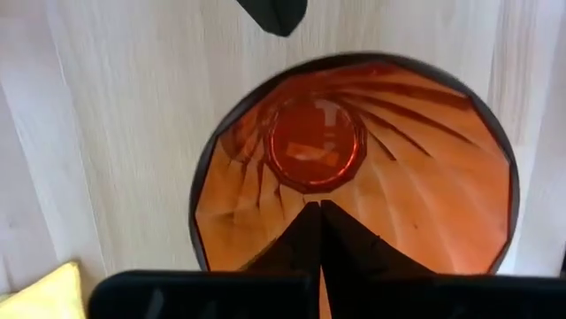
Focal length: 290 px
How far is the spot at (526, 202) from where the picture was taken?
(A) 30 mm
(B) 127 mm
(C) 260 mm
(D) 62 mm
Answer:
(C)
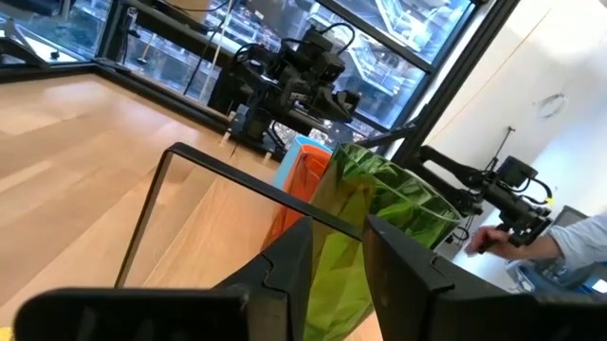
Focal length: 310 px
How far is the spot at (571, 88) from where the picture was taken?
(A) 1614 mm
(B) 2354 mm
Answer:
(B)
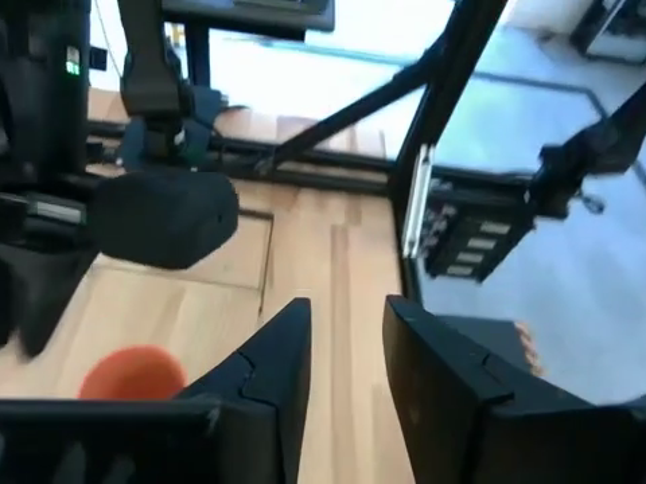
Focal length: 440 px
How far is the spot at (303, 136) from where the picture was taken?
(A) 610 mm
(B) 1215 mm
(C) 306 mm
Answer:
(A)
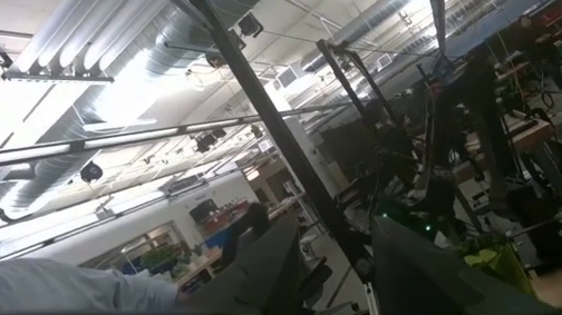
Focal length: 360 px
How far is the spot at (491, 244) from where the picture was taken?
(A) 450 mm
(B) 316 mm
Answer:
(A)
